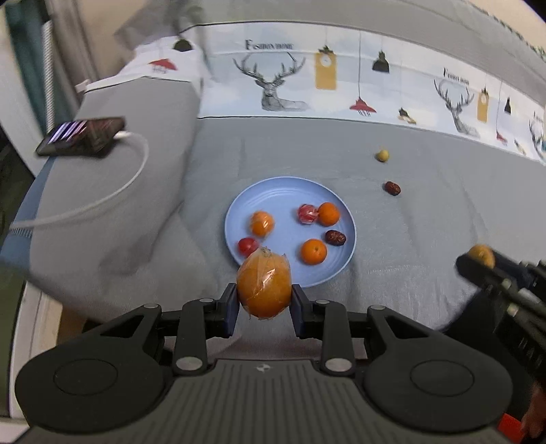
Taking depth into account, what's the distance between point x=428, y=210 and point x=84, y=206, in mm? A rough figure will do. Just the number.
Answer:
563
Which one is farther, camera-wise: point x=84, y=206 or point x=173, y=204?
Answer:
point x=173, y=204
Need depth of point x=293, y=301 from the camera. In mm, please. A rough figure will do. Just the number.
Answer:
129
What is the distance between the camera and point x=261, y=17, in mm? A rough figure will do. Just the number.
Answer:
492
Depth estimate for point x=428, y=210, please. In mm, please. A rough figure will do. Just the number.
Answer:
428
Which one is more in the foreground, point x=388, y=261 or point x=450, y=206?
Answer:
point x=388, y=261
